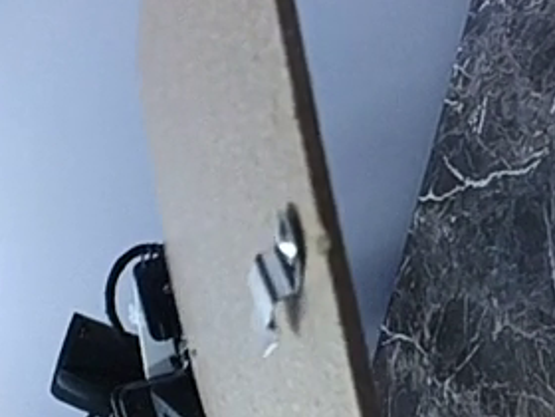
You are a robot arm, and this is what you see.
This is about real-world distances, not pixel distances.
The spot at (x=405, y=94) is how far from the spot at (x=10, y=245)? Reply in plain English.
The actual distance between the spot at (x=10, y=245) and the spot at (x=405, y=94) is close to 521 millimeters.

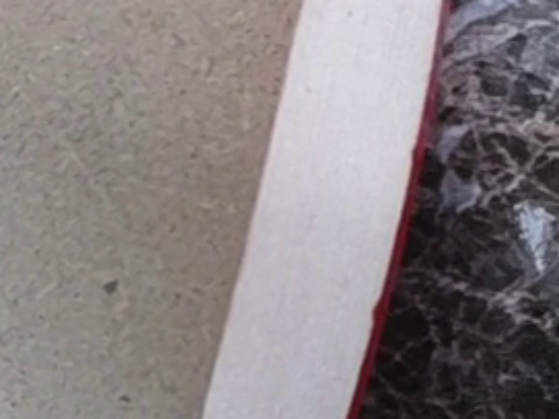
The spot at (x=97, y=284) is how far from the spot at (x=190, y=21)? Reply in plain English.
The actual distance between the spot at (x=190, y=21) and the spot at (x=97, y=284) is close to 41 millimeters.

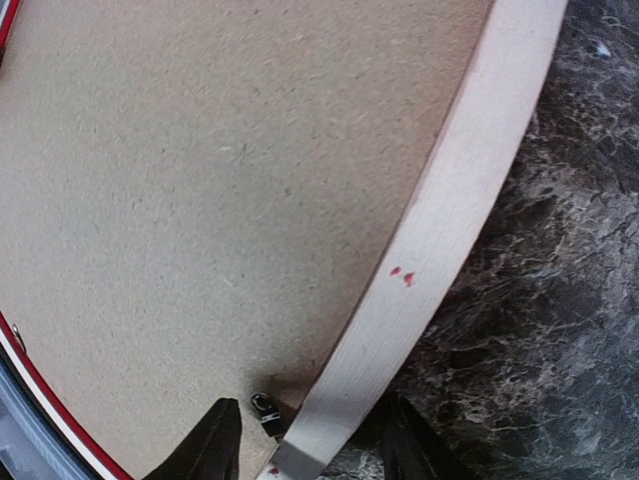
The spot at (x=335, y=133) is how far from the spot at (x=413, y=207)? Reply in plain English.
The actual distance between the spot at (x=413, y=207) and the spot at (x=335, y=133) is close to 28 millimeters.

